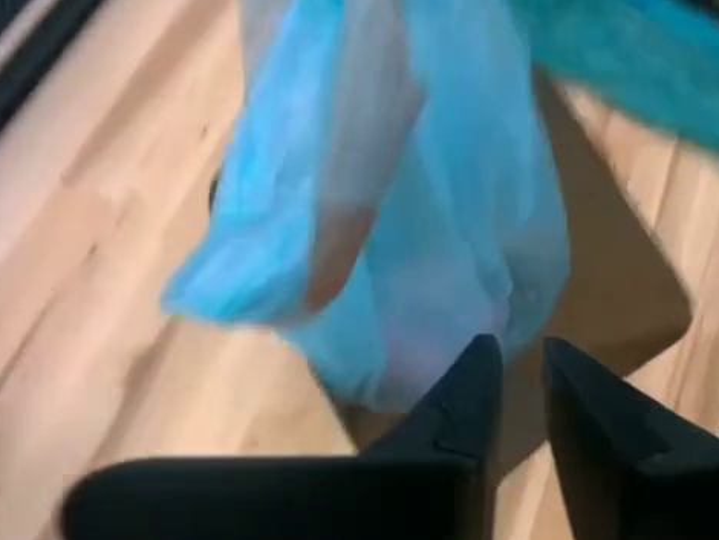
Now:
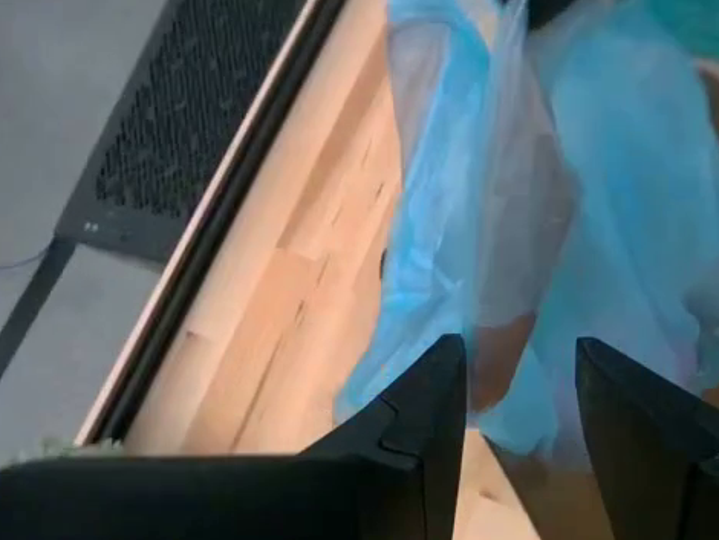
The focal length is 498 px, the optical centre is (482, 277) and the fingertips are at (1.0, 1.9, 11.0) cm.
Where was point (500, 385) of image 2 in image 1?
[331, 287]
